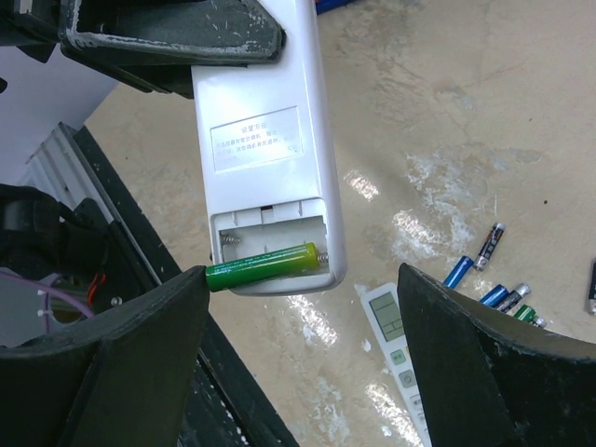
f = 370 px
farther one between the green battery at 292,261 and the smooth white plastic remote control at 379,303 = smooth white plastic remote control
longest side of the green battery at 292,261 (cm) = 4.6
